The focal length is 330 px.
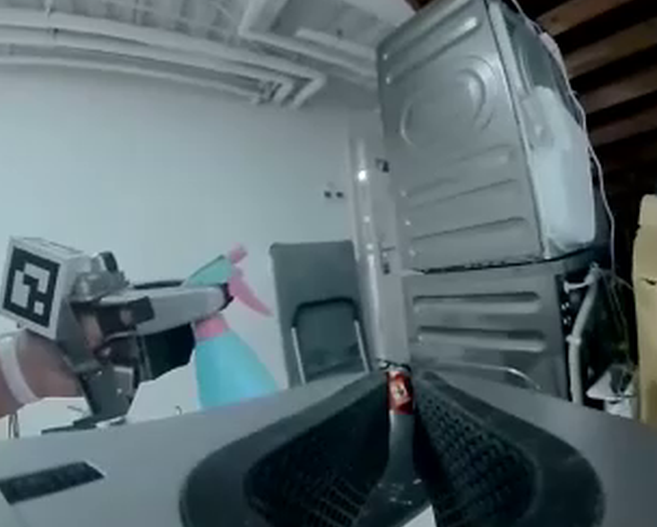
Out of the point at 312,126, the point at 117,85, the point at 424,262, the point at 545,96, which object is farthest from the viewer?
the point at 312,126

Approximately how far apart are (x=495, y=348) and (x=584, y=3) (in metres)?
1.648

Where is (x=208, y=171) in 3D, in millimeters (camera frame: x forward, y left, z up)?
(2215, 843, 605)

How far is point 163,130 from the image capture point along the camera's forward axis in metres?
2.076

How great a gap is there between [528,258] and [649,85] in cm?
158.3

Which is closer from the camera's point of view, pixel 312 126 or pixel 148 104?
pixel 148 104

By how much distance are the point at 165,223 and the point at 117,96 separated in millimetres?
926

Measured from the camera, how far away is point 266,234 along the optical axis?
2378 mm

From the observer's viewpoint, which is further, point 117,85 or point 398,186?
point 117,85

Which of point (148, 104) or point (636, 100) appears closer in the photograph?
point (636, 100)

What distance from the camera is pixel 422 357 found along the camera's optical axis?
984mm

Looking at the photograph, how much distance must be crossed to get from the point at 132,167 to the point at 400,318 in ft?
7.589

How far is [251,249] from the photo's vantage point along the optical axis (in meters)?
2.314

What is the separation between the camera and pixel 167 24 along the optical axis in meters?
1.846

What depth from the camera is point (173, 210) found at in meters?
2.097

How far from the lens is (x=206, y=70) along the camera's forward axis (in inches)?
81.50

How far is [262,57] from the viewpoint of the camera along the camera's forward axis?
1.888 metres

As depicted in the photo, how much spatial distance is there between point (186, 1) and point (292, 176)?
4.701ft

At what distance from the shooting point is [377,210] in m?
2.792

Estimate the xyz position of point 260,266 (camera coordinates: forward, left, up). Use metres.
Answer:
(2.330, 0.472, -0.026)

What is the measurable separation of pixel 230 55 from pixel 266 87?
0.516 m

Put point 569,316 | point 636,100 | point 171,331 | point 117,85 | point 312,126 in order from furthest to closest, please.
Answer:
1. point 312,126
2. point 117,85
3. point 636,100
4. point 569,316
5. point 171,331

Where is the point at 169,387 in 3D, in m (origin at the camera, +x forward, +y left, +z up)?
(1.979, 0.978, -0.762)
